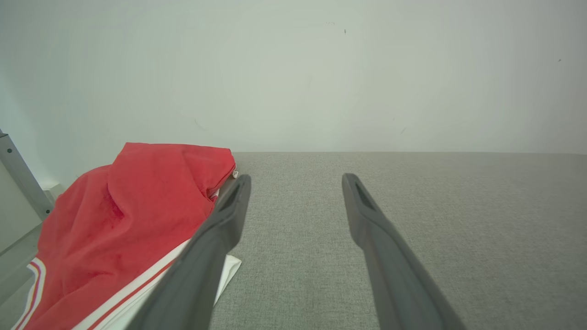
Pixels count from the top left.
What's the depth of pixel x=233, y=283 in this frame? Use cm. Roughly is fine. 22 cm
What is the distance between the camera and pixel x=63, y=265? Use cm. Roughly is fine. 20 cm
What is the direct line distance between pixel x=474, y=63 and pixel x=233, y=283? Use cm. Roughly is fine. 73 cm
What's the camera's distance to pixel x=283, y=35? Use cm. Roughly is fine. 53 cm
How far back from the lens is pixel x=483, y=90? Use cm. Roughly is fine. 57 cm
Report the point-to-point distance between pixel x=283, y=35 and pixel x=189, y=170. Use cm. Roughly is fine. 43 cm
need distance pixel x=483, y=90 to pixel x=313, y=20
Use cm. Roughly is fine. 49 cm
